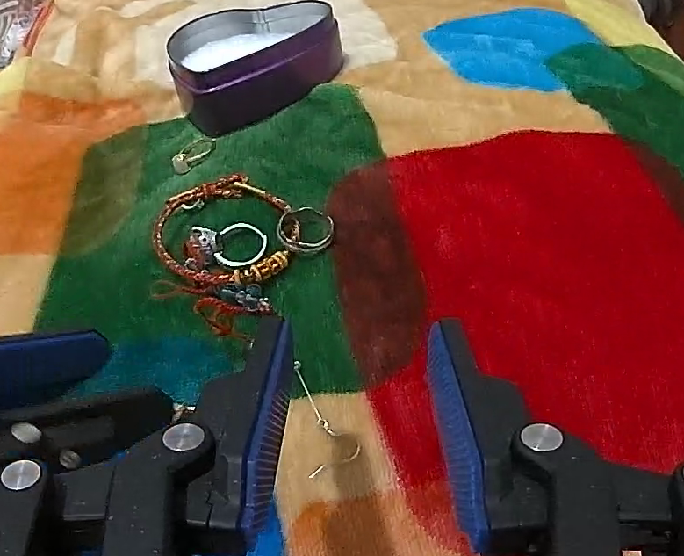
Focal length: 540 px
[request] Which lies at a shorter distance from the camera: the spot at pixel (x=242, y=507) or the spot at pixel (x=13, y=31)?
[reply] spot at pixel (x=242, y=507)
[request] Which lies at a shorter distance from the camera: the spot at pixel (x=630, y=92) or the spot at pixel (x=205, y=486)?
[reply] spot at pixel (x=205, y=486)
[request] Which lies at a shorter distance from the camera: the spot at pixel (x=598, y=82) or the spot at pixel (x=213, y=473)?
[reply] spot at pixel (x=213, y=473)
[request] Tell me the distance from the viewpoint to the spot at pixel (x=130, y=467). [mm] Just the number.
[reply] 69
[request] Between the spot at pixel (x=598, y=82) and the spot at pixel (x=213, y=473), what's the distance? [mm] Just the number.
[reply] 262
